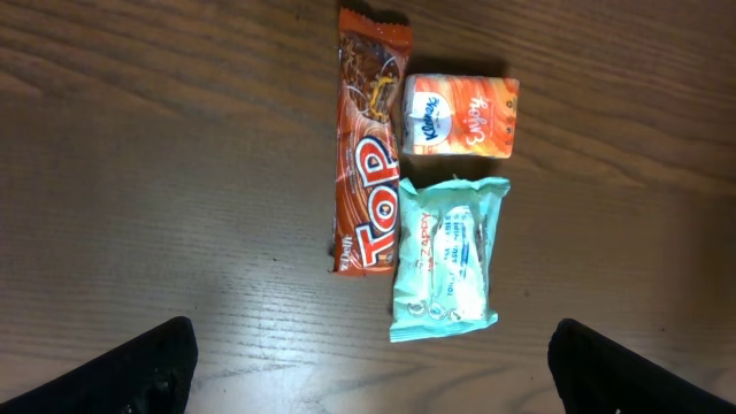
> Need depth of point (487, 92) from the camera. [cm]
about 24.3 centimetres
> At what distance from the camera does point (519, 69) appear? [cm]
about 27.1 centimetres
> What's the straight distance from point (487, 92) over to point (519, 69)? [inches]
about 2.0 inches
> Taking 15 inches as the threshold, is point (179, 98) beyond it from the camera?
no
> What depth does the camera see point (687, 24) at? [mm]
about 287 millimetres
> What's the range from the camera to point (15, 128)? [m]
about 0.220 metres
